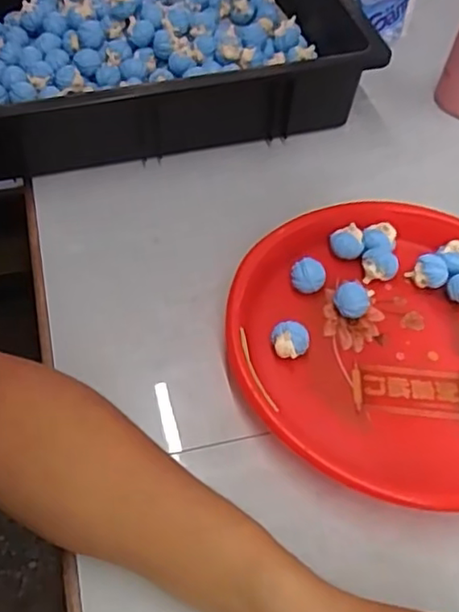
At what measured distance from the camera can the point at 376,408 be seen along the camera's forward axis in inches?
18.35

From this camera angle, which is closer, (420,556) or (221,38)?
(420,556)

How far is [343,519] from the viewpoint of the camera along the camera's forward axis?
425 mm

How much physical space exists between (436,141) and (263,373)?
0.325 meters

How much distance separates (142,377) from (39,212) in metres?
0.193

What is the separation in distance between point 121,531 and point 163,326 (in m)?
0.188

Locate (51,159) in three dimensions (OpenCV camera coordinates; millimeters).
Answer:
(-172, -141, 570)

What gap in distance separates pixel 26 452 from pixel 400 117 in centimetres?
50.5

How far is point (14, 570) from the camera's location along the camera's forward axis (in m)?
1.053

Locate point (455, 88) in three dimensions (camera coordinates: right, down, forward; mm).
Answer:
(222, -217, 631)

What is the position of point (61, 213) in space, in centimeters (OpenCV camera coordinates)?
(-15.8, -8.6, 55.5)

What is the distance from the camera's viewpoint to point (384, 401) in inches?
18.49

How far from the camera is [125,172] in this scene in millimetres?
593

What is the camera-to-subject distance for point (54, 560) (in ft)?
3.458

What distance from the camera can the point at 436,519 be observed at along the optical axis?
426 mm

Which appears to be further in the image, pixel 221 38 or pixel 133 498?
pixel 221 38

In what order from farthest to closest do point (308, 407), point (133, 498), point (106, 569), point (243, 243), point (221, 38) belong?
point (221, 38) > point (243, 243) > point (308, 407) > point (106, 569) > point (133, 498)

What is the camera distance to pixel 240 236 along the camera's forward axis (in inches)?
21.68

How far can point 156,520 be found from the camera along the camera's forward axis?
0.344m

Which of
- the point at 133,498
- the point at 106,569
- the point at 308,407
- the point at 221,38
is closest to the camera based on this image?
the point at 133,498

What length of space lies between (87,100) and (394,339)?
0.318 meters

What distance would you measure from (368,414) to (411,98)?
0.388m

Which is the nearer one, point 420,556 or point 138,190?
point 420,556
